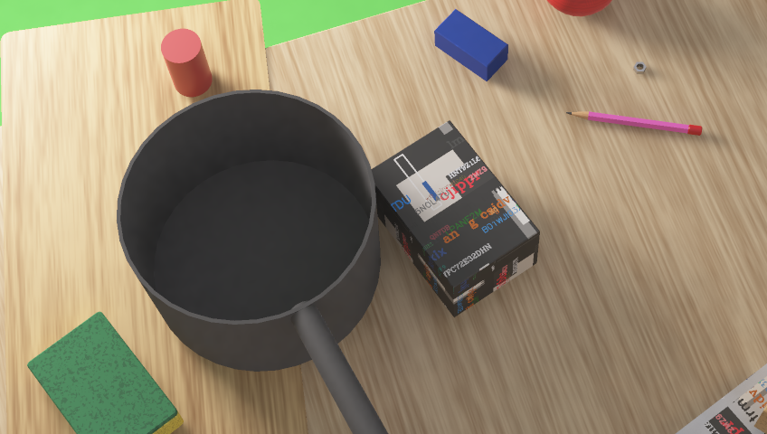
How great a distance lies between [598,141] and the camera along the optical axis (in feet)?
4.00

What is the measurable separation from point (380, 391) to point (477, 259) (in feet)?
0.44

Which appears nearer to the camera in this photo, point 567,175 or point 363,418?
point 363,418

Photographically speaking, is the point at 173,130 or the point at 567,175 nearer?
the point at 173,130

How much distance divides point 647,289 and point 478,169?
0.17m

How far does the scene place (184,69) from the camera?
121.7 centimetres

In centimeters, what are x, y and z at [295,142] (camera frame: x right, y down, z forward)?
(-7.4, -6.3, 118.7)

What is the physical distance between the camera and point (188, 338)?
1.12 metres

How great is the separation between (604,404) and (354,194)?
274 millimetres

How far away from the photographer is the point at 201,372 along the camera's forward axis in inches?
45.23

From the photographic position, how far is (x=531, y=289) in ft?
3.82

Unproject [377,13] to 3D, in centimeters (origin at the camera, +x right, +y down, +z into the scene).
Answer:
(-1.0, -33.6, 232.7)

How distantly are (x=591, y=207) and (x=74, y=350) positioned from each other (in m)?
0.44

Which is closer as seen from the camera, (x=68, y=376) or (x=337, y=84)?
(x=68, y=376)

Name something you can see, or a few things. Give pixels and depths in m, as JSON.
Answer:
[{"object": "block", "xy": [471, 44], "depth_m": 1.237}, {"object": "cylinder", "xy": [186, 62], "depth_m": 1.209}]

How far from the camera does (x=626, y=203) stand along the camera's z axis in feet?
3.91

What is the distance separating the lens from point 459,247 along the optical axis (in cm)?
111.3

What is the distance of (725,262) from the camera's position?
1.17 metres
